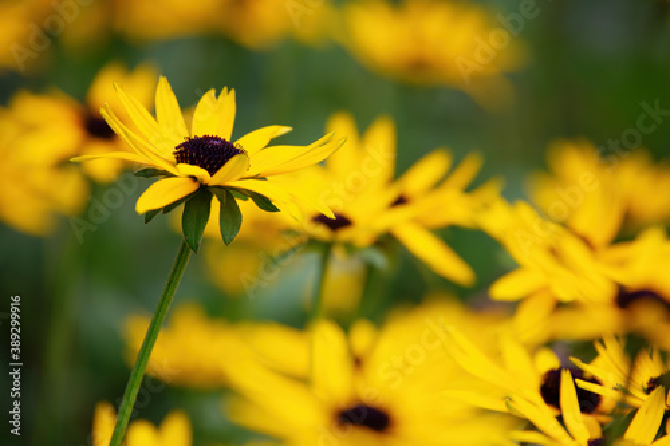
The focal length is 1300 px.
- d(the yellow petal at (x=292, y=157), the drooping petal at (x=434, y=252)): 11 cm
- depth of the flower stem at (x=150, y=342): 27 cm
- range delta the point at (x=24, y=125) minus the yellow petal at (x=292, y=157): 19 cm
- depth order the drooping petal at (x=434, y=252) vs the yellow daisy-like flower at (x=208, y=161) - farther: the drooping petal
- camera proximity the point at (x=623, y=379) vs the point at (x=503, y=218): the point at (x=623, y=379)
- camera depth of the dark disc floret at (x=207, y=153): 31 cm
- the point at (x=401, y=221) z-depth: 38 cm
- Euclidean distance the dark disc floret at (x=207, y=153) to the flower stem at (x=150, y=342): 6 cm
